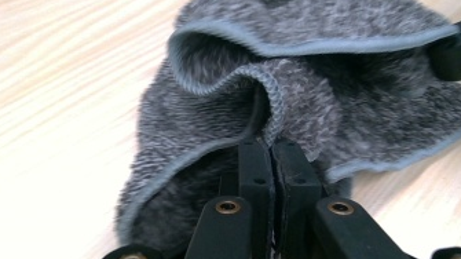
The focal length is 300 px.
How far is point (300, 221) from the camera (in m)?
0.08
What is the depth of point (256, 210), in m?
0.08
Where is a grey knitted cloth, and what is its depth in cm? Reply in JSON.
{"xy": [296, 64], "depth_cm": 11.3}
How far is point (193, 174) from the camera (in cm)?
13.1
